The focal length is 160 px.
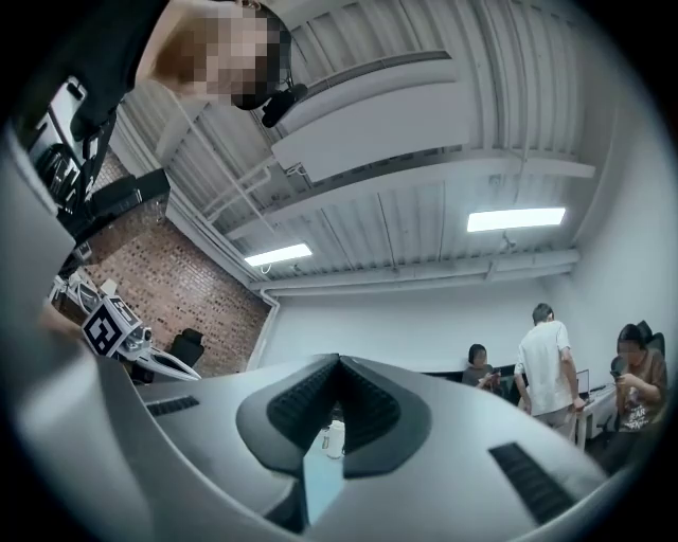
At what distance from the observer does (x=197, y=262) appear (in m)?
1.977

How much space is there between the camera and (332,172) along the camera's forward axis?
3.977 feet

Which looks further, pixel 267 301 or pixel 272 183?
pixel 267 301

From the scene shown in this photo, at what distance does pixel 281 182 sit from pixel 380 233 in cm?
135.3

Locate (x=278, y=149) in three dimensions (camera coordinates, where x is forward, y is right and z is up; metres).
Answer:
(1.091, -0.513, 0.983)

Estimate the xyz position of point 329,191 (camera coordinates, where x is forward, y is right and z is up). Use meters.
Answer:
(1.369, -0.093, 0.708)

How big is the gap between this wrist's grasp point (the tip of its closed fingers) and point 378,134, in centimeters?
133.2

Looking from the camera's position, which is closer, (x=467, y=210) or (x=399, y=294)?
(x=467, y=210)

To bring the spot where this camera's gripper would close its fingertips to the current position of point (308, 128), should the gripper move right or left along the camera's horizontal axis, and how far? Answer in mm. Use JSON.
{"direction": "left", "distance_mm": 225}

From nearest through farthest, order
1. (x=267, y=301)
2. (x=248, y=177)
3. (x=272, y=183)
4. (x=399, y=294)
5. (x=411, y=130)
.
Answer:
(x=411, y=130) < (x=248, y=177) < (x=272, y=183) < (x=399, y=294) < (x=267, y=301)

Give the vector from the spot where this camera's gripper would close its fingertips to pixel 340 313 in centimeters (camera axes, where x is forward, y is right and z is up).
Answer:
(248.0, 1.4, -70.2)

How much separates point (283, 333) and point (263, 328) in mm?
444

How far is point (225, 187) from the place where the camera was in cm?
168.1

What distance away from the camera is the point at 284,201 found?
1713 mm

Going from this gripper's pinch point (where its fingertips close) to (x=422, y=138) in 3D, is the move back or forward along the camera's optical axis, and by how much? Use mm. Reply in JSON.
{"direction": "forward", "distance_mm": 770}

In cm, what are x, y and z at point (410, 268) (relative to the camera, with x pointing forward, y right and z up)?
(185.5, 86.0, 0.2)

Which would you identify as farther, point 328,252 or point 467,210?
point 328,252

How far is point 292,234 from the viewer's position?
2253mm

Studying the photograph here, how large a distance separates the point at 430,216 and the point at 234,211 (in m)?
2.626

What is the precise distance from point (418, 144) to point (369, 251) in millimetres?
1531

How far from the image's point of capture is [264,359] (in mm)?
2426

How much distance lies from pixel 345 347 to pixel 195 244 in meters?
2.778

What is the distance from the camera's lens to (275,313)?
9.351ft

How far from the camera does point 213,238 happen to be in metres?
1.967

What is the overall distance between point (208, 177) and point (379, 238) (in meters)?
2.441

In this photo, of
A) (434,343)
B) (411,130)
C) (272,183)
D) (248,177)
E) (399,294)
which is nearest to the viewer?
(411,130)

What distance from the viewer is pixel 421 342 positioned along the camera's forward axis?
1.876 m
